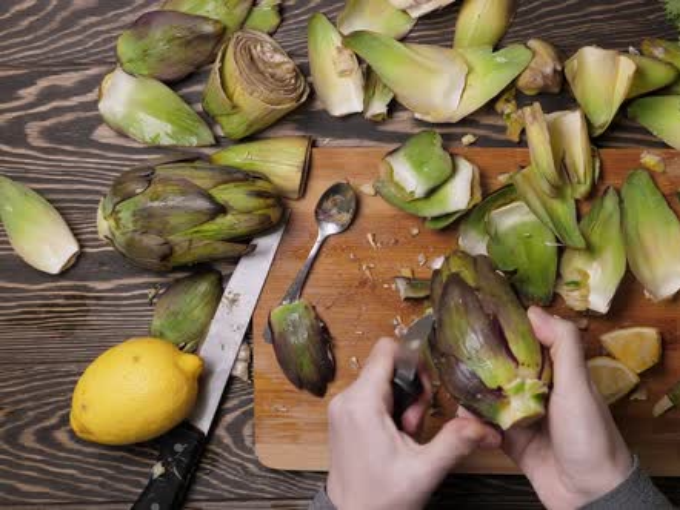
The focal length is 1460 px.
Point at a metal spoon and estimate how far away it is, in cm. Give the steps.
Pixel: (328, 226)
Opposite edges: (268, 341), (348, 185)
Span in the image = sqrt((348 - 268)^2 + (341 - 185)^2) = 175 px
True span ≈ 11.9 cm
Depth = focal length * true span / span in the image = 1460 * 11.9 / 175 = 99.3 cm
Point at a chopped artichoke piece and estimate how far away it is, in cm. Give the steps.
Pixel: (486, 344)
Opposite edges: (450, 255), (520, 424)
Span in the image = sqrt((520 - 450)^2 + (424 - 255)^2) = 183 px
True span ≈ 11.0 cm
Depth = focal length * true span / span in the image = 1460 * 11.0 / 183 = 87.8 cm
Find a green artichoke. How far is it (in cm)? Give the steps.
Pixel: (186, 214)
Opposite edges: (97, 218), (282, 206)
Span in the image = sqrt((282 - 97)^2 + (218 - 206)^2) = 185 px
True span ≈ 12.3 cm
Depth = focal length * true span / span in the image = 1460 * 12.3 / 185 = 97.1 cm
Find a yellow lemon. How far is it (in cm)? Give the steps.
Pixel: (134, 392)
Opposite edges: (70, 424), (200, 360)
Span in the image = sqrt((200 - 70)^2 + (424 - 360)^2) = 145 px
True span ≈ 9.6 cm
Depth = focal length * true span / span in the image = 1460 * 9.6 / 145 = 96.7 cm
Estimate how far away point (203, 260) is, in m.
0.983
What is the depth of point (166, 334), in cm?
99.7
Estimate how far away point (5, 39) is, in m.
1.008
